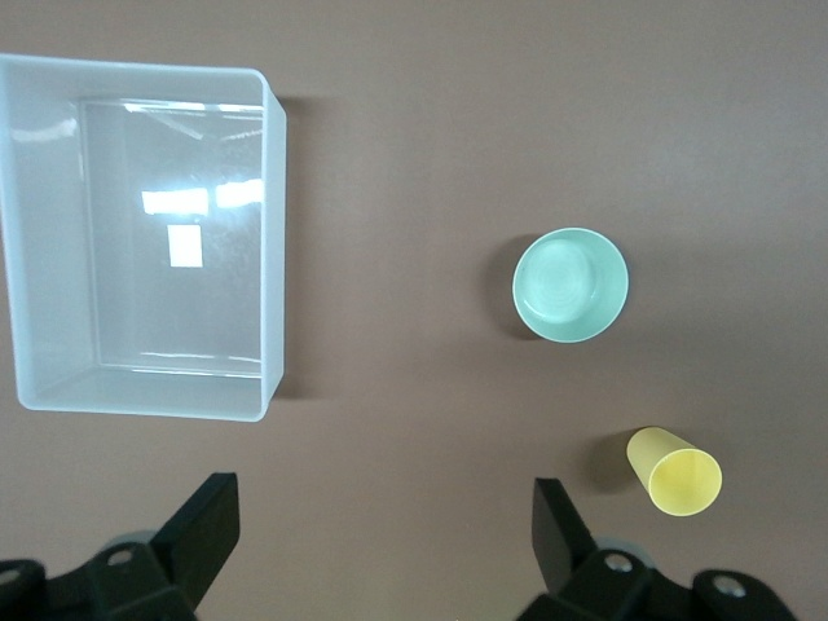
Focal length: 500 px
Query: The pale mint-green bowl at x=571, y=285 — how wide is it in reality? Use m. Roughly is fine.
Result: roughly 0.12 m
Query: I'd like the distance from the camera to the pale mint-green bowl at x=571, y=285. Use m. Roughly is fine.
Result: Its depth is about 0.56 m.
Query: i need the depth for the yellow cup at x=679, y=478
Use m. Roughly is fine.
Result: Maybe 0.56 m.
